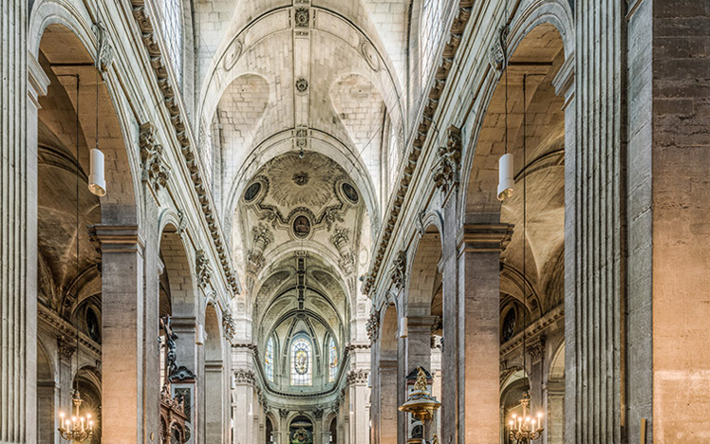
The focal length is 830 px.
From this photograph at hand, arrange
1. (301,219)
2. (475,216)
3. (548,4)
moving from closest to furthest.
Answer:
(548,4) < (475,216) < (301,219)

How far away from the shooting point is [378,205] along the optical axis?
3704 cm

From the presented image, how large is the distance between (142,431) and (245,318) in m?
33.9

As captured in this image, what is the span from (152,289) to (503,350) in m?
23.5

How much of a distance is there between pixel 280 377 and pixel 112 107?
186 ft

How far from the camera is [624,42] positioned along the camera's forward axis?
30.5 feet

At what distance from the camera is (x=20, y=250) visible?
9698 millimetres

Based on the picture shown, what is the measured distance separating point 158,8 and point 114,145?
493cm

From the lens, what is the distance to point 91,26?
1379cm

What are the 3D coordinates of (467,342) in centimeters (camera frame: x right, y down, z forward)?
(224, 240, 1678)

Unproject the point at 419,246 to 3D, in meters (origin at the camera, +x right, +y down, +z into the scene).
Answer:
(1.83, 0.70, 24.04)

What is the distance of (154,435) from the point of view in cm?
1881

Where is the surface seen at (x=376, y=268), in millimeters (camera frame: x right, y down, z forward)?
(924, 2029, 36672)

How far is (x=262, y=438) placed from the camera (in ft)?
208

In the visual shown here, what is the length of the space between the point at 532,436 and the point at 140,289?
9.89m

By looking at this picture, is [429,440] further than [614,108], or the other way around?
[429,440]

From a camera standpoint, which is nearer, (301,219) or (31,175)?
(31,175)

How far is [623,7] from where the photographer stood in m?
9.35

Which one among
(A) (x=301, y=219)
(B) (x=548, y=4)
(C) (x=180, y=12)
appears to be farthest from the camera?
(A) (x=301, y=219)

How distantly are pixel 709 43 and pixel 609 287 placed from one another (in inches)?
108

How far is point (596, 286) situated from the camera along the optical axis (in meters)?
9.77

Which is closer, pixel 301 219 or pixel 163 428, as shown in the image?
pixel 163 428

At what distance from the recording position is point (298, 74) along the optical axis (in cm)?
3464
